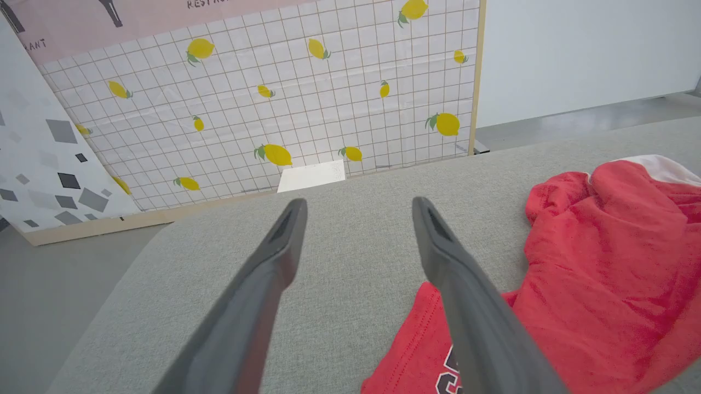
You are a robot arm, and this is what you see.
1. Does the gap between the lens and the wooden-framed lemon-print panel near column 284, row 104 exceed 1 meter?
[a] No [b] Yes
a
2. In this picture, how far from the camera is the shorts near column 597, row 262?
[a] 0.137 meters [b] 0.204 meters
b
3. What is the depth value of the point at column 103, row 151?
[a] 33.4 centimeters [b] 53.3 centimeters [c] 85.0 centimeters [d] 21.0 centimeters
c
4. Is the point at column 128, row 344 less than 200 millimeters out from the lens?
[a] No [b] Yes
a
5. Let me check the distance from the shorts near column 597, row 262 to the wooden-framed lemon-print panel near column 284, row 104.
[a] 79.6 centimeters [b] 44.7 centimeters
a
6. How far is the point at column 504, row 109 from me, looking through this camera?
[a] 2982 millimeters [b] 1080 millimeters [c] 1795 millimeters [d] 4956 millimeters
b
